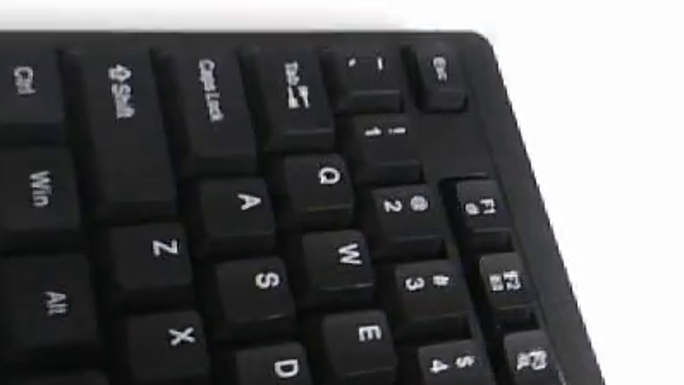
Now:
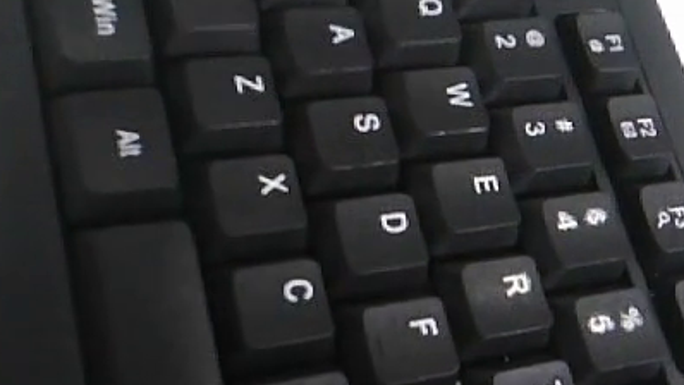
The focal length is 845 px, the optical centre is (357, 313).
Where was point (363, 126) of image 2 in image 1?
[264, 283]
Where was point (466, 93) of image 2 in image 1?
[356, 252]
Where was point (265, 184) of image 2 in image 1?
[175, 336]
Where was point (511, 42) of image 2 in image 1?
[397, 206]
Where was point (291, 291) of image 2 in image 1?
out of view
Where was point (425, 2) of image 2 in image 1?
[324, 172]
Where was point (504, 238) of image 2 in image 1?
[383, 380]
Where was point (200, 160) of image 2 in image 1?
[118, 315]
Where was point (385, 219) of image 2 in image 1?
[279, 365]
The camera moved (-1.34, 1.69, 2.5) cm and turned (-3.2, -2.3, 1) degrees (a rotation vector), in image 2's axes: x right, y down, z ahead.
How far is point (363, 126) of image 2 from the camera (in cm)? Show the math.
In image 1: (264, 283)
Lens distortion: small
With the camera's turn undone = (264, 283) rotated by (3.2, 2.3, -1) degrees = (297, 237)
Shift in y = 237 - 126 = 111 px
Pixels from centre = 237 - 313 = -76 px
Depth = (focal length * move down - pixels from centre * move ahead) / shift = (845 * 1.69 - (-76) * 2.5) / 111 = (1428.05 - (-190)) / 111 = 1618.05 / 111 = 14.6 cm
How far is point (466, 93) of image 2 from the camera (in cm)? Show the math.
In image 1: (356, 252)
Lens distortion: small
With the camera's turn undone = (356, 252) rotated by (3.2, 2.3, -1) degrees = (389, 204)
Shift in y = 204 - 93 = 111 px
Pixels from centre = 204 - 313 = -109 px
Depth = (focal length * move down - pixels from centre * move ahead) / shift = (845 * 1.69 - (-109) * 2.5) / 111 = (1428.05 - (-272.5)) / 111 = 1700.55 / 111 = 15.3 cm
